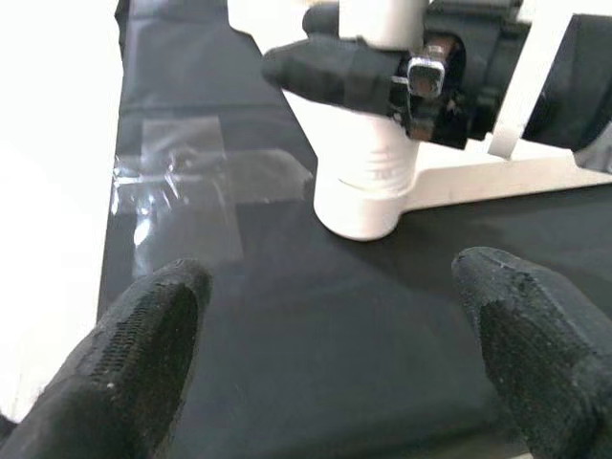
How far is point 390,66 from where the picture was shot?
0.129 m

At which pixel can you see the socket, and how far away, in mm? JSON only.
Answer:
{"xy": [369, 192], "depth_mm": 192}

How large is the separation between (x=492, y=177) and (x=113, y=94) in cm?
25.9

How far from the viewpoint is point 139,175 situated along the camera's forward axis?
0.749ft

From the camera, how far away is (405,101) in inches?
5.24

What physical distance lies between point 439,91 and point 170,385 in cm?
11.3

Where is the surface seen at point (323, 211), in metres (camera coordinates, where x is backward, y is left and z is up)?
(-0.214, -0.008, 0.011)

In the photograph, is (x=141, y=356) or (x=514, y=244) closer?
(x=141, y=356)

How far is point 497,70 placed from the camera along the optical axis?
4.86 inches

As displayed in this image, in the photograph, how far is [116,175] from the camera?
22.5 centimetres

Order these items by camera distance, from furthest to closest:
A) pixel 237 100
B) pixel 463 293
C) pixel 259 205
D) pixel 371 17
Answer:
pixel 237 100 → pixel 259 205 → pixel 371 17 → pixel 463 293

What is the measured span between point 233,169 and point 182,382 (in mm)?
179

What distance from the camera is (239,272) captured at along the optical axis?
19.7 centimetres

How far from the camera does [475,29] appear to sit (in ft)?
0.402

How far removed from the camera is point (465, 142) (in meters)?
0.142

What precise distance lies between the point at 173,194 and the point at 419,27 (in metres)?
0.156

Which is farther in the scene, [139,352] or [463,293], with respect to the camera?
[463,293]

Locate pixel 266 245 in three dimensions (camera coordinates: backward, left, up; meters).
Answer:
(-0.210, 0.023, -0.007)
